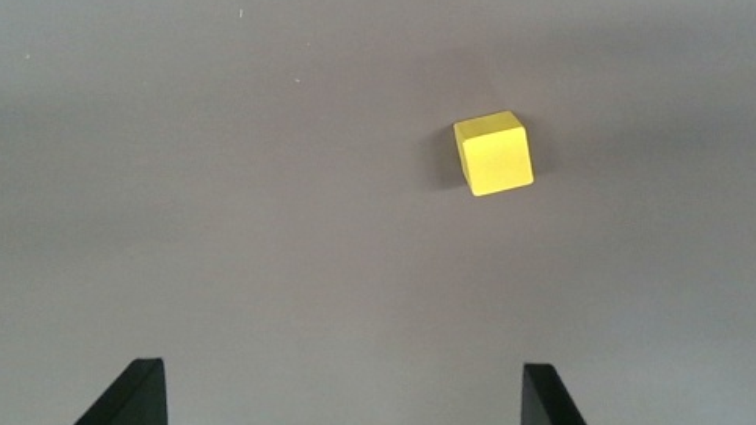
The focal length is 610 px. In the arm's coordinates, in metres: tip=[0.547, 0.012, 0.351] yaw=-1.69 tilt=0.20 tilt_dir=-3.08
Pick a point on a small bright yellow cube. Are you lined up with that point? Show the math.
Small bright yellow cube: at (491, 140)
Going straight down, the gripper lands at: (355, 96)
Error right in the image ≈ 0.105 m
Error up in the image ≈ -0.027 m
Image right, in the arm's axes = (cos(yaw), sin(yaw)) = (cos(-1.69), sin(-1.69)) = (-0.119, -0.993)
Image up, in the arm's axes = (-sin(yaw), cos(yaw)) = (0.993, -0.119)
Move = error right × image right + error up × image up = 0.105 × (-0.119, -0.993) + (-0.027) × (0.993, -0.119) = (-0.039, -0.101) m
Target = tip + move = (0.547, 0.012) + (-0.039, -0.101) = (0.508, -0.089) m
Length of the move = √((-0.039)² + (-0.101)²) = 0.108 m
Lined up (within 0.02 m)? 0.108 ≥ 0.02, so no
